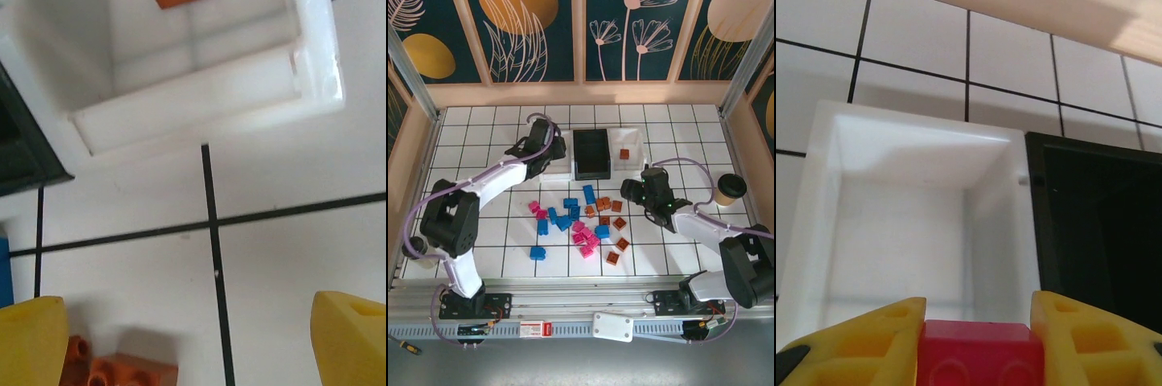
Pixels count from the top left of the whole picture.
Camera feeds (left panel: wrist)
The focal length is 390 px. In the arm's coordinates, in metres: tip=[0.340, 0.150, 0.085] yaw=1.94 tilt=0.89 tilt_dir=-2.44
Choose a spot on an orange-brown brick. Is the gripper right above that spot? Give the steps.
Orange-brown brick: pixel (124, 383)
Where the gripper would land: (255, 315)
Offset right in the picture ~ -0.048 m
Offset up in the picture ~ -0.024 m
Picture right, in the arm's axes = (cos(yaw), sin(yaw)) = (cos(1.94), sin(1.94)) = (-0.361, 0.933)
Picture up, in the arm's axes = (-sin(yaw), cos(yaw)) = (-0.933, -0.361)
Move = offset right * picture right + offset up * picture up = -0.048 * (-0.361, 0.933) + (-0.024) * (-0.933, -0.361) = (0.040, -0.036) m
Target = tip + move = (0.340, 0.150) + (0.040, -0.036) = (0.380, 0.114) m
Length of the move = sqrt(0.040**2 + (-0.036)**2) = 0.054 m
Lined up (within 0.02 m)? 0.054 >= 0.02, so no
